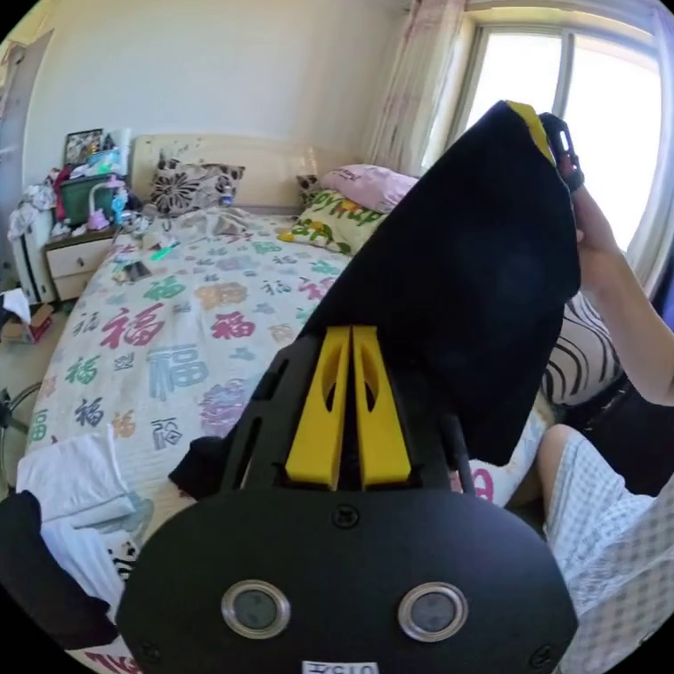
Estimate depth: the spot at pixel (337, 190). about 1.55 metres
How far does the camera sit from the spot at pixel (275, 138)? about 1.60 metres
how far away is the spot at pixel (391, 131) from the camera in this shot about 1.55 metres
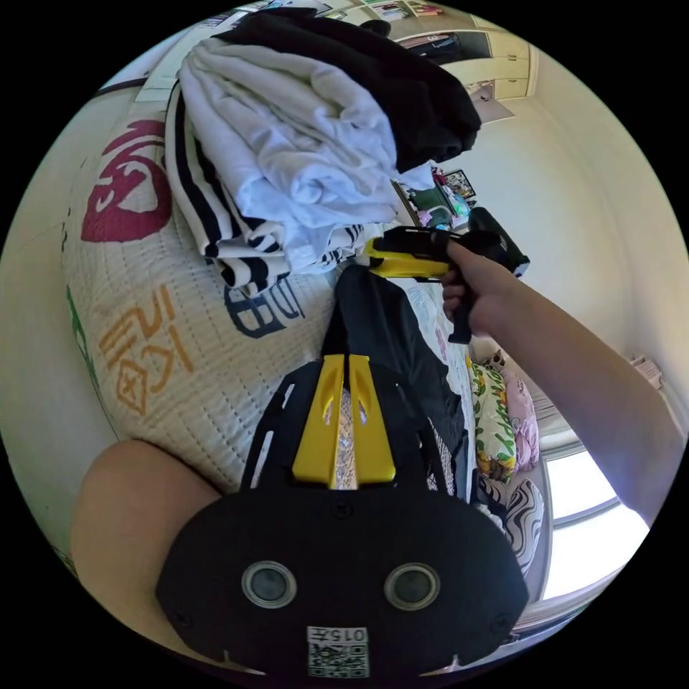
Estimate depth: the spot at pixel (466, 443). about 0.61 metres
How far does the camera sit from the spot at pixel (476, 448)? about 1.05 metres
how far away is the spot at pixel (273, 473) from the camera in this shot about 0.06 metres
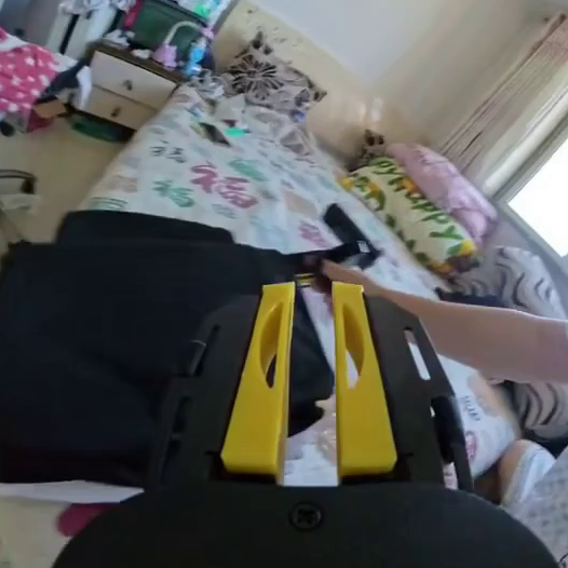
Estimate depth: the spot at pixel (215, 88). about 1.45 metres
How far does the camera sit from the spot at pixel (491, 397)? about 0.91 metres
how far away is the spot at pixel (536, 69) from the camera in this shot about 1.40 metres
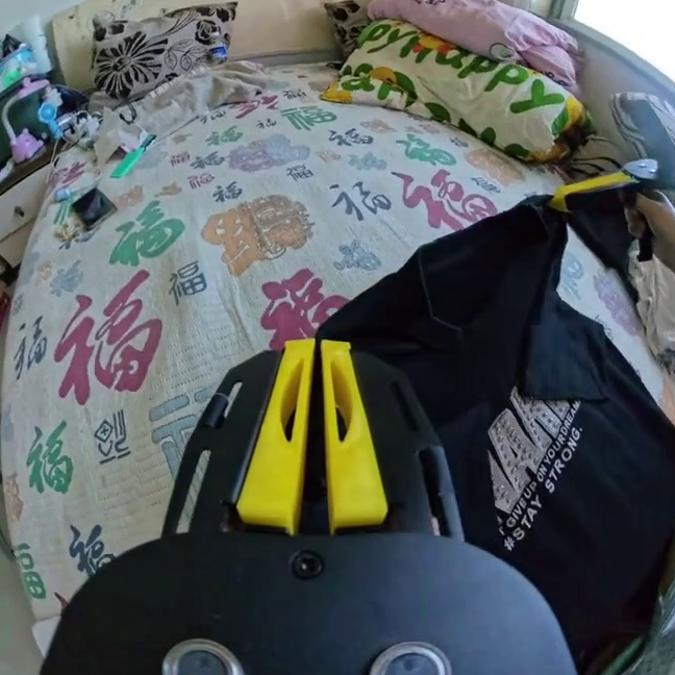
Estimate depth: the spot at pixel (367, 155). about 0.62 metres
How far does the camera sit from the spot at pixel (205, 145)? about 0.63 metres
how far away is the spot at pixel (481, 172) from the camera in this shot about 0.64 metres
